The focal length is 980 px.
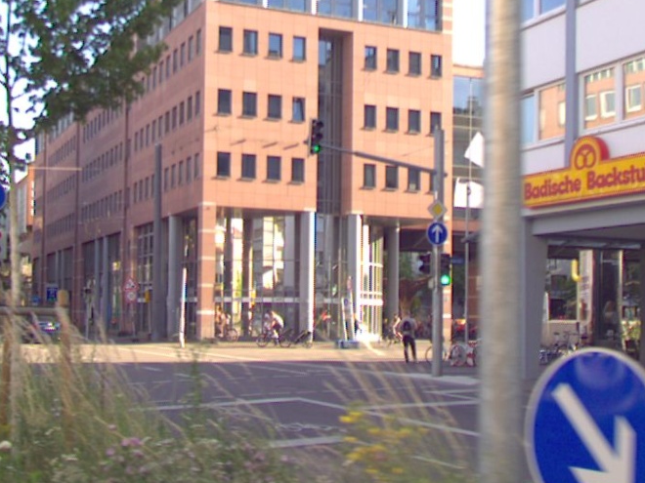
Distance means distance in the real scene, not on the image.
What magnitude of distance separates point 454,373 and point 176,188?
2876 cm

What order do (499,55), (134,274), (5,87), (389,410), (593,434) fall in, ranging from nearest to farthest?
(499,55)
(5,87)
(593,434)
(389,410)
(134,274)

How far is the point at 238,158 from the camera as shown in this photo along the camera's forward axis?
5009 cm

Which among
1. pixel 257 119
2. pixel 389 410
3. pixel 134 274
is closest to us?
pixel 389 410

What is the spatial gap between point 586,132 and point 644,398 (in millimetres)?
6069

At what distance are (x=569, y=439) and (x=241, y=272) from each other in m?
41.2

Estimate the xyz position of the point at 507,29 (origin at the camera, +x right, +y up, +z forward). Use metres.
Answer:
(0.67, 0.74, 3.60)

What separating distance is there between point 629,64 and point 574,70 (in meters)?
1.54

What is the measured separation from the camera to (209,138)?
4946 centimetres

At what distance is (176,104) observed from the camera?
53561 millimetres

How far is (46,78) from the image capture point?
737cm

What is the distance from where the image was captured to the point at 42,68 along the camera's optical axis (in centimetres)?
745

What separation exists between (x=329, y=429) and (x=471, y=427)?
1.95 meters

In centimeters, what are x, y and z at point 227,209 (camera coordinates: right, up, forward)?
(-488, 159, 4962)

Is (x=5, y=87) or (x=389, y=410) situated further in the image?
(x=389, y=410)

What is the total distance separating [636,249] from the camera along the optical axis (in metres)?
28.1

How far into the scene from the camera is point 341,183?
5362cm

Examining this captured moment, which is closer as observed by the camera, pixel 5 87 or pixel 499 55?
pixel 499 55

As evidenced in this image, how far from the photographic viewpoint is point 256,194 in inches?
1983

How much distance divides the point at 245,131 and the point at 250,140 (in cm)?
52

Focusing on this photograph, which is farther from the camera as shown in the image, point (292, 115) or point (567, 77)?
point (292, 115)

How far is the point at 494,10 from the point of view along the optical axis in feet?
12.4

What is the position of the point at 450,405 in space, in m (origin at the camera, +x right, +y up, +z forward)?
(2.21, -2.80, 17.14)
